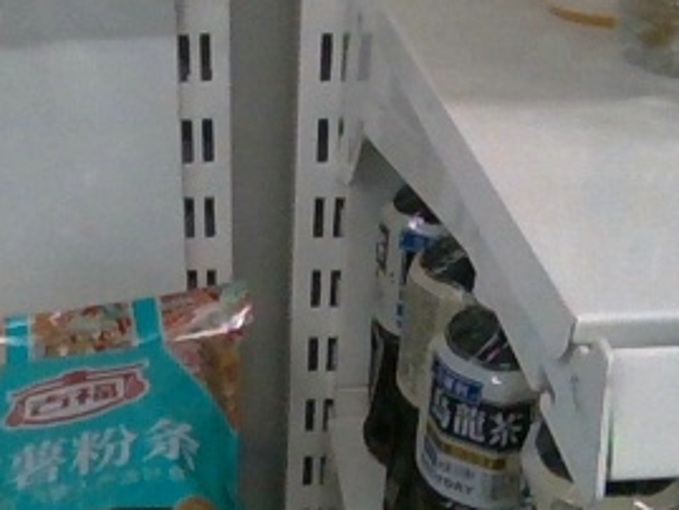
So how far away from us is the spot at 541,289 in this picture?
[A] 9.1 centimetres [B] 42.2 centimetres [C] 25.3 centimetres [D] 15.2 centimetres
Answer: C
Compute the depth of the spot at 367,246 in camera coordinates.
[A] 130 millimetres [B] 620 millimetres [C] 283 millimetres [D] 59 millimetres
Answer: B
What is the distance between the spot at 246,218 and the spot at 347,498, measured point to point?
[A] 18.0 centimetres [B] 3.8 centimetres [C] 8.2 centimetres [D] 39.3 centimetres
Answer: A
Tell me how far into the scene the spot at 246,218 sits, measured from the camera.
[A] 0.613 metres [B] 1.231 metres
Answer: A
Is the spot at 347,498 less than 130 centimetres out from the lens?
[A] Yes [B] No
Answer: A
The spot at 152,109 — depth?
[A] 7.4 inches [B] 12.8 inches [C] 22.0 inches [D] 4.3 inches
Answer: C
